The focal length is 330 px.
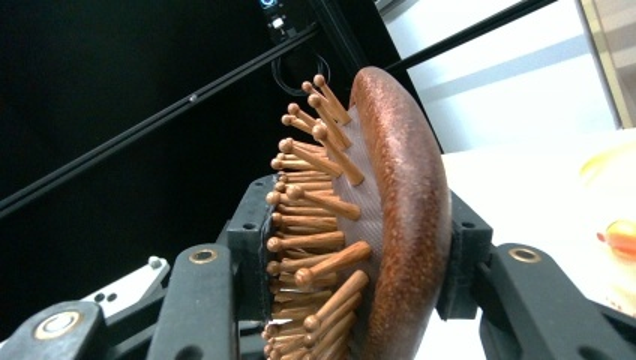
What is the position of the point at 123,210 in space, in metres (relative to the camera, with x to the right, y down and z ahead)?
(-0.685, 0.110, 1.149)

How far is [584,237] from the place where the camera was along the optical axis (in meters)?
0.28

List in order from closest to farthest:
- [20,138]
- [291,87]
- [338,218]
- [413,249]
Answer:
[413,249] → [338,218] → [20,138] → [291,87]

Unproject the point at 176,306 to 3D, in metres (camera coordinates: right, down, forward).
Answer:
(-0.027, 0.025, 0.063)

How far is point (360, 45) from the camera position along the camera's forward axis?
1.44 meters

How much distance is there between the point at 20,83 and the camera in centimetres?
101.8

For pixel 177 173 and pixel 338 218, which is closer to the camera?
pixel 338 218

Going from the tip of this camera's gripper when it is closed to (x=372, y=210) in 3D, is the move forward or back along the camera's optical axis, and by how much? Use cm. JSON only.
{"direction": "back", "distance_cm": 2.9}

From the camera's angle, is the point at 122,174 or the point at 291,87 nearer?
the point at 122,174

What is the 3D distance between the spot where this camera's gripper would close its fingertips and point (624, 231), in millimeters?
156

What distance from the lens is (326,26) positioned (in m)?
1.41

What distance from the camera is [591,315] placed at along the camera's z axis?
61 millimetres

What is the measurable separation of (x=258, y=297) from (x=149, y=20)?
4.504ft

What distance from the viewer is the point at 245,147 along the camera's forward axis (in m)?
1.35

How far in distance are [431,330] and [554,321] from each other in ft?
0.84

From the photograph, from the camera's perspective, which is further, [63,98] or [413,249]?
[63,98]

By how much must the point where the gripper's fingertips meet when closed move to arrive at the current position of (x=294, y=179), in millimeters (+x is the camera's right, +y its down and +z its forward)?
(-17, -7, 7)

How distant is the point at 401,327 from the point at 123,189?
127.8cm

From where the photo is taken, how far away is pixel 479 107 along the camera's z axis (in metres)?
1.49

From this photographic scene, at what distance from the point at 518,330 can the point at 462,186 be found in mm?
423

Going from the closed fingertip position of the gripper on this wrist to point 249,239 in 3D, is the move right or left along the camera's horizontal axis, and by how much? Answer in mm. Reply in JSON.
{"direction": "left", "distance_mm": 26}

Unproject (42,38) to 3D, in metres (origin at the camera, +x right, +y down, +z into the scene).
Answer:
(-0.879, -0.454, 1.038)

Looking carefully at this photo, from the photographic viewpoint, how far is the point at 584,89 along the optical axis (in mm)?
1177

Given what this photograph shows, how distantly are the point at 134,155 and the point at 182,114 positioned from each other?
22.0 centimetres

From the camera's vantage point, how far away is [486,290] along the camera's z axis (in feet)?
0.27

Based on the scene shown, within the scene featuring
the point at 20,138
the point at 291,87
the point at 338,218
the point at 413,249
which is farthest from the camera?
the point at 291,87

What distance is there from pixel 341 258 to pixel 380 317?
0.054 ft
